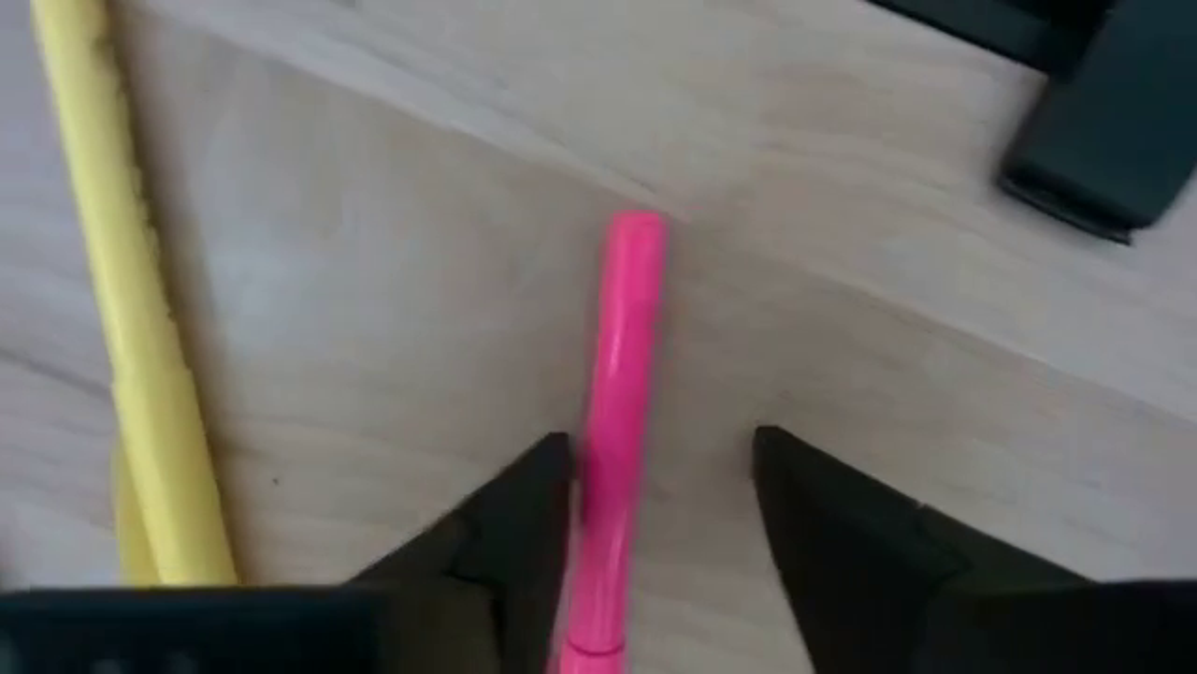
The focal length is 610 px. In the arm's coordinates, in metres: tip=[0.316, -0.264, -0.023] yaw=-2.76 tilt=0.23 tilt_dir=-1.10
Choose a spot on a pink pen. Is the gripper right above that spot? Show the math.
Pink pen: at (621, 377)
Spot straight below the gripper: (659, 449)
Offset right in the image ≈ -0.007 m
Offset up in the image ≈ 0.017 m
Image right, in the arm's axes = (cos(yaw), sin(yaw)) = (cos(-2.76), sin(-2.76)) = (-0.928, -0.372)
Image up, in the arm's axes = (-sin(yaw), cos(yaw)) = (0.372, -0.928)
Move = offset right * image right + offset up * image up = -0.007 * (-0.928, -0.372) + 0.017 * (0.372, -0.928) = (0.013, -0.013) m
Target = tip + move = (0.316, -0.264) + (0.013, -0.013) = (0.329, -0.277) m
Length of the move = sqrt(0.013^2 + (-0.013)^2) = 0.018 m
Lined up (within 0.02 m)? 0.018 < 0.02, so yes
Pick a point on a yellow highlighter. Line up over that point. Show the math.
Yellow highlighter: at (131, 319)
Spot straight below the gripper: (659, 449)
Offset right in the image ≈ -0.077 m
Offset up in the image ≈ 0.026 m
Image right, in the arm's axes = (cos(yaw), sin(yaw)) = (cos(-2.76), sin(-2.76)) = (-0.928, -0.372)
Image up, in the arm's axes = (-sin(yaw), cos(yaw)) = (0.372, -0.928)
Move = offset right * image right + offset up * image up = -0.077 * (-0.928, -0.372) + 0.026 * (0.372, -0.928) = (0.081, 0.005) m
Target = tip + move = (0.316, -0.264) + (0.081, 0.005) = (0.397, -0.259) m
Length of the move = sqrt(0.081^2 + 0.005^2) = 0.081 m
Lined up before the move (within 0.02 m)? 0.081 >= 0.02, so no
